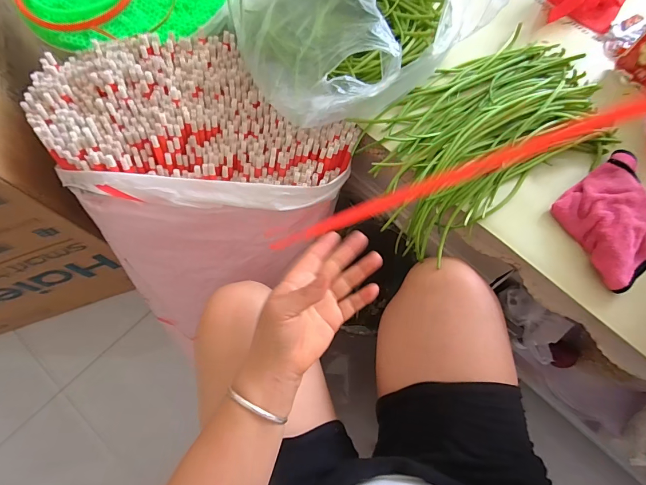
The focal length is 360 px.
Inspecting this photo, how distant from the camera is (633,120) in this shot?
1.739 feet

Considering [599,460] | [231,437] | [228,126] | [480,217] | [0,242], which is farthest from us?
[599,460]

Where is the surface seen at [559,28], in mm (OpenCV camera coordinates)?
(394, -353, 591)

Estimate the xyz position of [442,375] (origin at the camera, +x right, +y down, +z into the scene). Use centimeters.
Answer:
(14.9, 16.7, 42.6)

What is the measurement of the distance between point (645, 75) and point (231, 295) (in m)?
0.695

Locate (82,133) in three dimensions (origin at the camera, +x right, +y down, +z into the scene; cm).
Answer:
(-32.1, -14.5, 50.6)

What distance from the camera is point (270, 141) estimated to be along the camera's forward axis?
1.760 feet

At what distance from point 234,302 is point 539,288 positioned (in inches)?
16.24

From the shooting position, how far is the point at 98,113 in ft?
1.705

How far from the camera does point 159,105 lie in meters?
0.525

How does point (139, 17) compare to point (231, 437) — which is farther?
point (139, 17)

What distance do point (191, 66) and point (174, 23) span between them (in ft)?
0.238

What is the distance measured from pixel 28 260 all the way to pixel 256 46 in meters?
0.571

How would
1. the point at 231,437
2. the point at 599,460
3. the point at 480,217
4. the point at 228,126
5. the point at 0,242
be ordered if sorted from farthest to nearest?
the point at 599,460
the point at 0,242
the point at 228,126
the point at 480,217
the point at 231,437

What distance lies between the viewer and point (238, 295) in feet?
1.510

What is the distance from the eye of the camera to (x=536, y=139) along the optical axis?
46.9 cm

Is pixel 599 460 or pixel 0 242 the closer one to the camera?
pixel 0 242

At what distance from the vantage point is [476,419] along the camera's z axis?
405mm

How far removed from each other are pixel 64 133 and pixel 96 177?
68 mm

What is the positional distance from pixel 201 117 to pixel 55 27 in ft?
0.851

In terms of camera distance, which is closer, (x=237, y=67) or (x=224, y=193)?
(x=224, y=193)

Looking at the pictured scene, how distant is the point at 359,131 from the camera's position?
20.72 inches

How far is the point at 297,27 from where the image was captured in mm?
531
